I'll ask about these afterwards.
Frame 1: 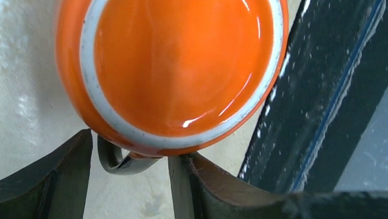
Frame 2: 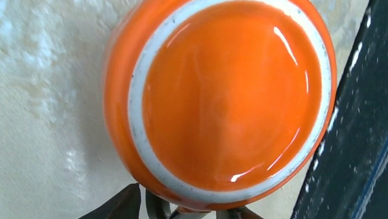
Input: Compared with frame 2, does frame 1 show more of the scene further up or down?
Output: Down.
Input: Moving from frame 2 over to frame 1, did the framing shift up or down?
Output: Down.
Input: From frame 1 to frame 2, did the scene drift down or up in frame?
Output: Down.
